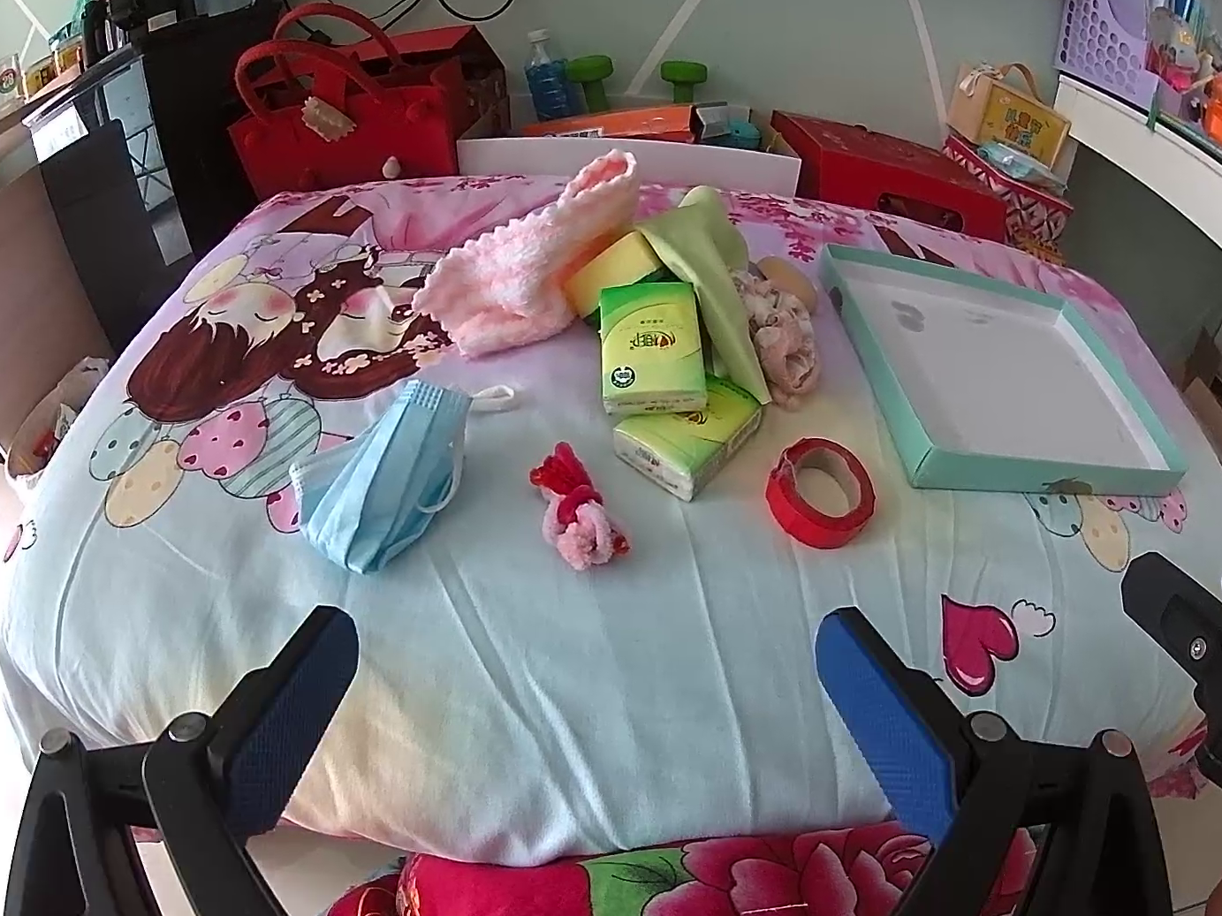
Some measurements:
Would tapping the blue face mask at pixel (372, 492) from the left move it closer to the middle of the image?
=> yes
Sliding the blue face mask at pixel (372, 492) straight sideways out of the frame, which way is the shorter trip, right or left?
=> left
